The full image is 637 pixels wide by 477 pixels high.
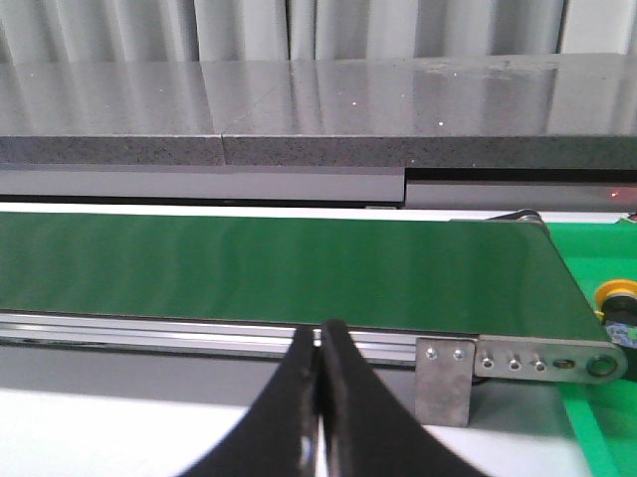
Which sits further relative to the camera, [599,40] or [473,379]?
[599,40]

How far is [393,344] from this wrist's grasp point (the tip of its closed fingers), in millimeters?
189

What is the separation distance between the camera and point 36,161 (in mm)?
639

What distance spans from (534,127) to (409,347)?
0.373 m

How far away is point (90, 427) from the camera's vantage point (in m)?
0.325

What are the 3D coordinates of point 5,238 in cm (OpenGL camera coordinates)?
(-27.4, -0.8, -42.6)

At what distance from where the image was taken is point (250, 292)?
0.340 meters

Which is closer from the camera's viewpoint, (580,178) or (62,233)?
(62,233)

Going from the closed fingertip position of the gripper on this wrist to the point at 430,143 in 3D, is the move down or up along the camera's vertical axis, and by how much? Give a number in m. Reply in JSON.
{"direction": "up", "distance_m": 0.128}

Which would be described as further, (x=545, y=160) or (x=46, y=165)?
(x=46, y=165)

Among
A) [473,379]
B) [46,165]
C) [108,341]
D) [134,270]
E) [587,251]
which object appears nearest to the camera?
[473,379]

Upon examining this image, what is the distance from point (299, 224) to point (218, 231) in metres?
0.070

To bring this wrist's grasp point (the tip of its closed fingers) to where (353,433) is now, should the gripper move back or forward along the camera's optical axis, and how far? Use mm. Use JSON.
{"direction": "back", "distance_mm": 46}

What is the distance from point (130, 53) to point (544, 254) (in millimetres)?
1124

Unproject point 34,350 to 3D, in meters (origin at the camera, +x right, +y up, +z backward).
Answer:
(-0.231, -0.098, -0.395)

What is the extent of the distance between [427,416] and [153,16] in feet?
3.760

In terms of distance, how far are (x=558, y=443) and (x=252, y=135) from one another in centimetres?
43.7

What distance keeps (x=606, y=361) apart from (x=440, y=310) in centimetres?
9.3

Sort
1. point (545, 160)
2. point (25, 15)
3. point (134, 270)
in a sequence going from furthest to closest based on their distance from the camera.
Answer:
point (25, 15), point (545, 160), point (134, 270)

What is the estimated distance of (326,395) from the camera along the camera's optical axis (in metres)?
0.089

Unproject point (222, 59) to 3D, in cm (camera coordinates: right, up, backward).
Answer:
(-24.2, 41.0, -118.4)

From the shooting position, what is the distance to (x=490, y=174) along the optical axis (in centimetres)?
57.6

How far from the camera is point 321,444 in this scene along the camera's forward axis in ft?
0.379

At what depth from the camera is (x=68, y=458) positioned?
304 millimetres

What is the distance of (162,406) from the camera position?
33.8 cm

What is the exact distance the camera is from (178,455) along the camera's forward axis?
0.302 meters

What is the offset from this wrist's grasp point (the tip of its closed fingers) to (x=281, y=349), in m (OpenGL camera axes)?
(-0.027, -0.046, -0.195)
